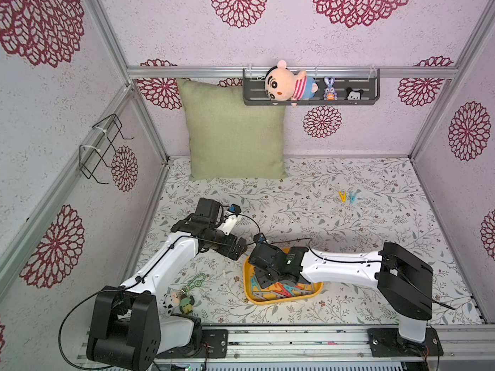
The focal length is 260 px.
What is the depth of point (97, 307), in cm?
41.9
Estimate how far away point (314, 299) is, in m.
0.84
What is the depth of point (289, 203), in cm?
107.7
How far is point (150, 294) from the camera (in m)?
0.44
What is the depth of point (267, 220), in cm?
102.5
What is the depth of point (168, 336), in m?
0.54
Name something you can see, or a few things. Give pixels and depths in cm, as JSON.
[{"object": "green cushion pillow", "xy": [236, 132], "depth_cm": 100.0}, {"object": "plush keychain with green ring", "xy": [180, 297], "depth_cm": 82.5}, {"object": "grey clothespin", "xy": [258, 294], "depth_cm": 83.6}]
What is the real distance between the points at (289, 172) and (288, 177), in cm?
2.4
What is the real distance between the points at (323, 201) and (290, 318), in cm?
46.2
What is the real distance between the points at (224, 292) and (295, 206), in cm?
41.9
